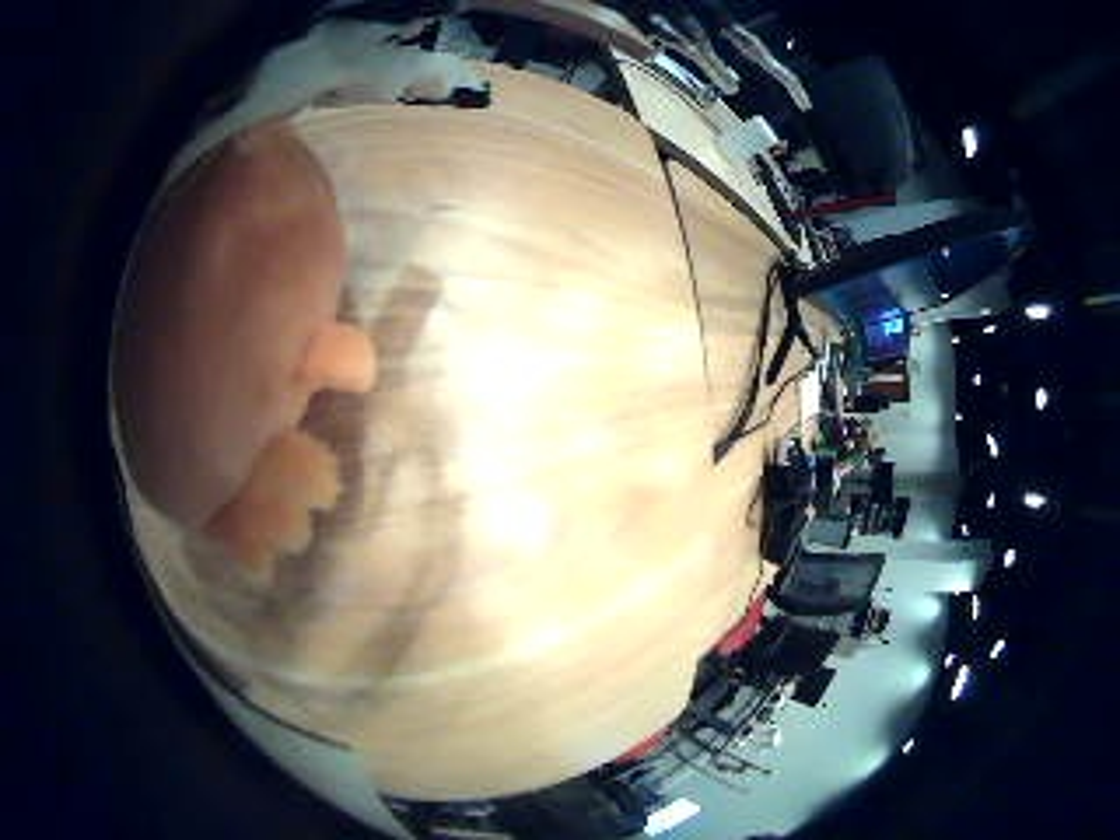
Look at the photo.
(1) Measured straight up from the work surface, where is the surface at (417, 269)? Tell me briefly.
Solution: Its height is 0 cm.
